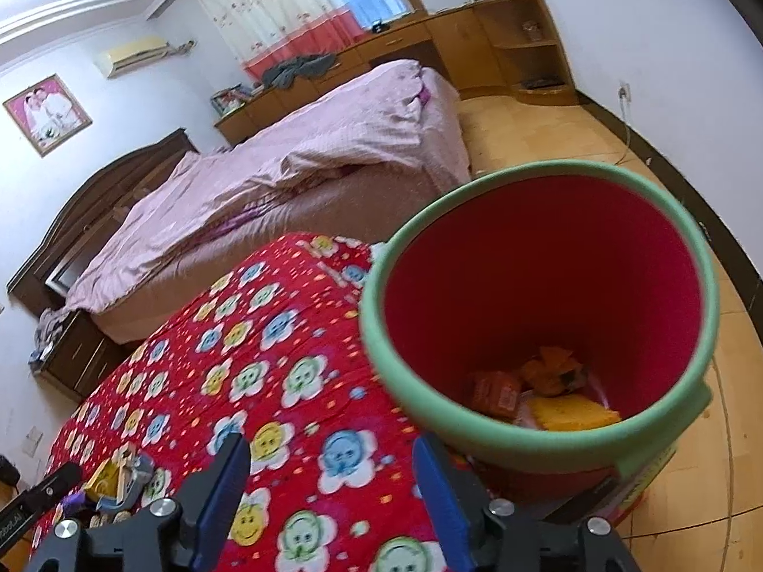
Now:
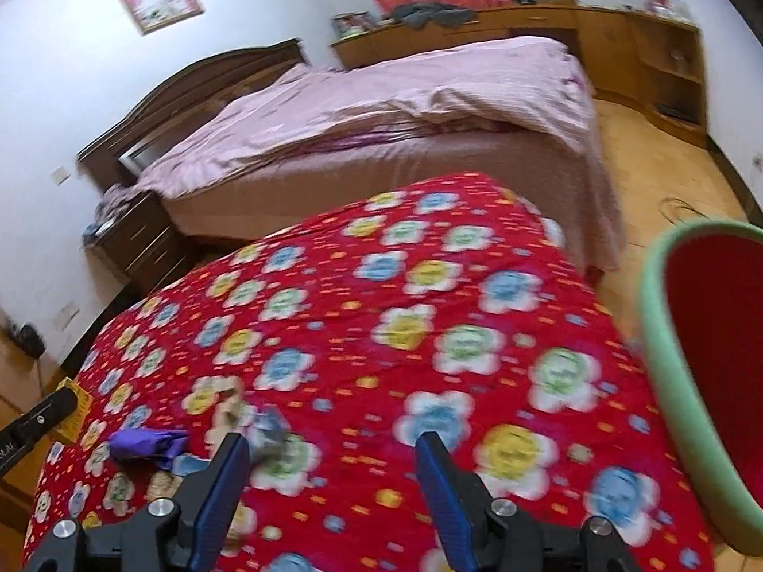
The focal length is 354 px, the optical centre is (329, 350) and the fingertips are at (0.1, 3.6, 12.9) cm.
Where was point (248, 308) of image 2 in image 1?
[138, 394]
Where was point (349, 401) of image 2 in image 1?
[185, 438]
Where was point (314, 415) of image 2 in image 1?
[169, 452]
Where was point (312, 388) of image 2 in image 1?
[168, 435]
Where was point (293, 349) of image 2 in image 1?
[160, 414]
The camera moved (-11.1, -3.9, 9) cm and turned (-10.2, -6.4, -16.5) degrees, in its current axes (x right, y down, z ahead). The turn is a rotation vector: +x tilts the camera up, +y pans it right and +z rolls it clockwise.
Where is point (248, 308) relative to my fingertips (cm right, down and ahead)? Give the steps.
In image 1: (138, 394)
Lens distortion: too large to triangulate
Depth ≈ 31.3 cm
Right of the camera = (x − centre x) × depth / focal length = (248 − 329) × 31.3 / 354 = -7.2 cm
Down from the camera = (y − centre y) × depth / focal length = (308 − 350) × 31.3 / 354 = -3.7 cm
From the fingertips = (right, down, depth) − fingertips = (-7.2, -3.7, 31.3) − (0.1, 3.6, 12.9) = (-7.3, -7.3, 18.4) cm
If I closed now, would that point be between the fingertips? no
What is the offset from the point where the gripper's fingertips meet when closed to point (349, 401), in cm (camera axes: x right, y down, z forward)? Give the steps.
In image 1: (185, 438)
Lens distortion: too large to triangulate
Depth ≈ 20.5 cm
Right of the camera = (x − centre x) × depth / focal length = (349 − 329) × 20.5 / 354 = 1.2 cm
Down from the camera = (y − centre y) × depth / focal length = (401 − 350) × 20.5 / 354 = 3.0 cm
From the fingertips = (right, down, depth) − fingertips = (1.2, 3.0, 20.5) − (0.1, 3.6, 12.9) = (1.1, -0.6, 7.6) cm
If I closed now, would that point be between the fingertips? no
